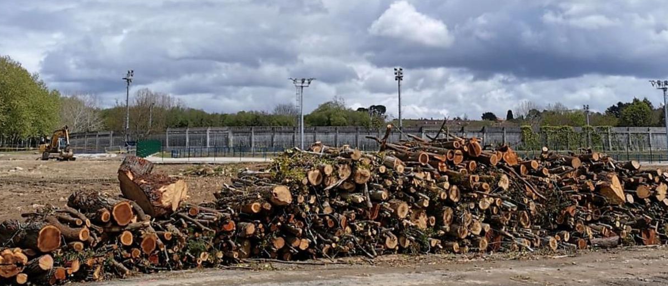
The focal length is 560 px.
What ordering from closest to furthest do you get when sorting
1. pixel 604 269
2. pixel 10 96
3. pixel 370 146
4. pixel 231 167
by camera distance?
pixel 604 269 → pixel 231 167 → pixel 370 146 → pixel 10 96

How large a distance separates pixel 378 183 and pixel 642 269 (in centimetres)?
424

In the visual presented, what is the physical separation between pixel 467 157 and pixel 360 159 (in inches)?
87.7

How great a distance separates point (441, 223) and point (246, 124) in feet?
220

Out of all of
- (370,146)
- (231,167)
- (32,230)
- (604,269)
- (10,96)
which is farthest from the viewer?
(10,96)

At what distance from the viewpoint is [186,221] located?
329 inches

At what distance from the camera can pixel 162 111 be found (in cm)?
7648

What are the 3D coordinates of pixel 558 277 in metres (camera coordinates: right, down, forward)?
(3.15, 1.89, 7.85)

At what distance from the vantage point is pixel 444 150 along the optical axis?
10.3 metres

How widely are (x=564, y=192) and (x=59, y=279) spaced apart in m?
8.72

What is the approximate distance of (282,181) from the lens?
29.3 ft

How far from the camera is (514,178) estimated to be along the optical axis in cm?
1037

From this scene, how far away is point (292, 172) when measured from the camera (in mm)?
8975

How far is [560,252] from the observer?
1002 centimetres

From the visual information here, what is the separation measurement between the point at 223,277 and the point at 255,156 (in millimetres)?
38160

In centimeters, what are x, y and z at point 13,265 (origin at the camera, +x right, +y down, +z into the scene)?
(-392, 150, 682)

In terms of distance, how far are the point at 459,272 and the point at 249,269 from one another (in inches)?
121

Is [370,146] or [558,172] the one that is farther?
[370,146]

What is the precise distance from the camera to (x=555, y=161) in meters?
11.6

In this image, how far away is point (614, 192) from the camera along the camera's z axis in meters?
10.9

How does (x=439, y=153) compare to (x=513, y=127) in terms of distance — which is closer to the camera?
(x=439, y=153)

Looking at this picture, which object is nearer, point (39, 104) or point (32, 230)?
point (32, 230)

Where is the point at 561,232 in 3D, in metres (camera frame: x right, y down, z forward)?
(4.25, 1.67, 10.48)
